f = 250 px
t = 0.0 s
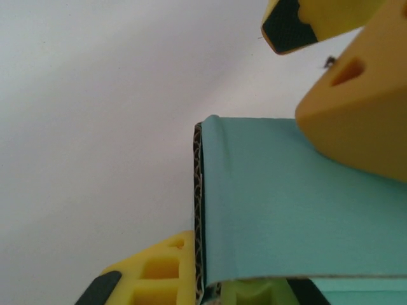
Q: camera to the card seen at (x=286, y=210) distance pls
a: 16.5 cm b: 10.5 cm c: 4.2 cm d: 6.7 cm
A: d
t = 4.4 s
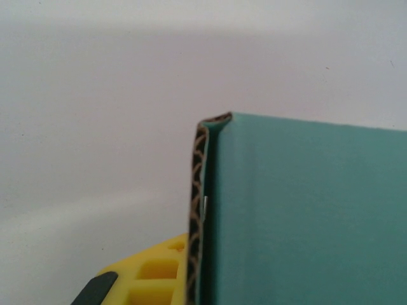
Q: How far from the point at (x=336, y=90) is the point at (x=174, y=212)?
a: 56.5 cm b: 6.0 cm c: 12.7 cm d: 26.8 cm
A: d
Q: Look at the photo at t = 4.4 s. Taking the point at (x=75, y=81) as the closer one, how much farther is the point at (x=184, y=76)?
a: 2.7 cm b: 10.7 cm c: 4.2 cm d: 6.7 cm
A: c
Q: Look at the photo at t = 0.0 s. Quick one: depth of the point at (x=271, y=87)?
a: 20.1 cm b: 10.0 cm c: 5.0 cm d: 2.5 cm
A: a
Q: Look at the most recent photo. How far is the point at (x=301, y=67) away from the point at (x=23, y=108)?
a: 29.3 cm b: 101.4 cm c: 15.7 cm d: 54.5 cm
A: a
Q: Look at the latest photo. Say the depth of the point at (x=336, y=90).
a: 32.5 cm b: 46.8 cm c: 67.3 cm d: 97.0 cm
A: a
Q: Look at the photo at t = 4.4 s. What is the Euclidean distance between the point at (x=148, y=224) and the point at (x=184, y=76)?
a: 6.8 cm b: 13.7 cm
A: b
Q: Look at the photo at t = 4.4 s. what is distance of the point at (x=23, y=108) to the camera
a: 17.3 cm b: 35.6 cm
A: a
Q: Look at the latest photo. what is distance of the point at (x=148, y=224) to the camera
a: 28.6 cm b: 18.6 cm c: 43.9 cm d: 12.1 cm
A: b
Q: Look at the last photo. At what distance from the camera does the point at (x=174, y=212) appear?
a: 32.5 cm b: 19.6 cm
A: b
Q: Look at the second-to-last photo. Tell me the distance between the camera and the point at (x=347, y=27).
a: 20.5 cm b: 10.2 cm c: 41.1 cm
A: b
